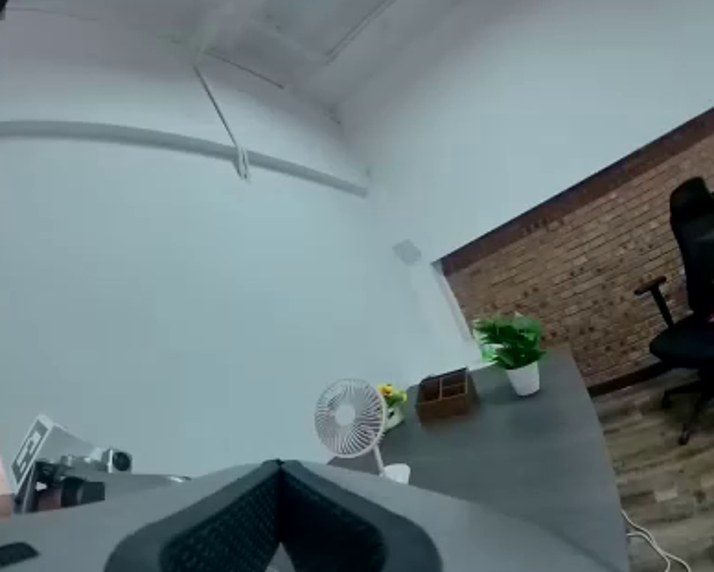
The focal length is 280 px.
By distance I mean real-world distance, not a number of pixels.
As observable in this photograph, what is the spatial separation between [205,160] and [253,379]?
89.7cm

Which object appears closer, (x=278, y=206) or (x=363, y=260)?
(x=278, y=206)

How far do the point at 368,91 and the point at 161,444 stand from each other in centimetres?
298.8

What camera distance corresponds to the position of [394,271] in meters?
1.52

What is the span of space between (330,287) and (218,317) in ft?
1.62

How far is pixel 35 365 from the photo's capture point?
0.35m

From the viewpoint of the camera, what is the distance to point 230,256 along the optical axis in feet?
2.90

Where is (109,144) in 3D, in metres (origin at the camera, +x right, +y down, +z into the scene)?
(-0.854, -0.572, 0.723)

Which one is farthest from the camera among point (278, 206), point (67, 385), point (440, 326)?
point (440, 326)

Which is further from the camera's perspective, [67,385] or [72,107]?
[72,107]

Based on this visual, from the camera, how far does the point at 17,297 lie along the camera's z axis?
0.37 metres

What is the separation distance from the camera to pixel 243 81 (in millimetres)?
1413

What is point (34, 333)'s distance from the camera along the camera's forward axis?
0.37m

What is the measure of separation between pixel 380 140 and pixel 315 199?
125.5 centimetres

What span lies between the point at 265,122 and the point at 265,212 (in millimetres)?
628

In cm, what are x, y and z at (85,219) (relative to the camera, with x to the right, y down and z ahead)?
(-77.7, -23.5, 57.4)

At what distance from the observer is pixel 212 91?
1182mm

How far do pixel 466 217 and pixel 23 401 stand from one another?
2587 millimetres

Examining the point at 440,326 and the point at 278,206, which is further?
the point at 440,326

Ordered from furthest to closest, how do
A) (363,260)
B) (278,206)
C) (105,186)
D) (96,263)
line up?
(363,260) → (278,206) → (105,186) → (96,263)

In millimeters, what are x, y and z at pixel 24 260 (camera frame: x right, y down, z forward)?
(-850, -111, 408)

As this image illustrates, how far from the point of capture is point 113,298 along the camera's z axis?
0.56 meters

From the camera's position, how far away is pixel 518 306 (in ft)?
7.00
